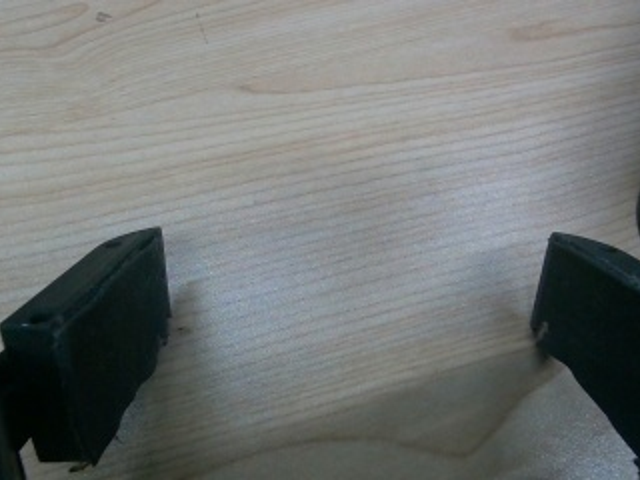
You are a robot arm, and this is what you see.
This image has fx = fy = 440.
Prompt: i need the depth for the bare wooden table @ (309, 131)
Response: 15.3cm.

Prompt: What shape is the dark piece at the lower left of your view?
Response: It is a chunky, blocky wedge with flat sides.

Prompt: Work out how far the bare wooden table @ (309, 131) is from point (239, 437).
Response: 10.1cm.

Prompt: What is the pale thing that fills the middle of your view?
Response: It is a flat surface with a light wood-grain pattern, like a tabletop.

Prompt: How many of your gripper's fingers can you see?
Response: Two fingers

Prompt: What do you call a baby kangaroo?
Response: A joey

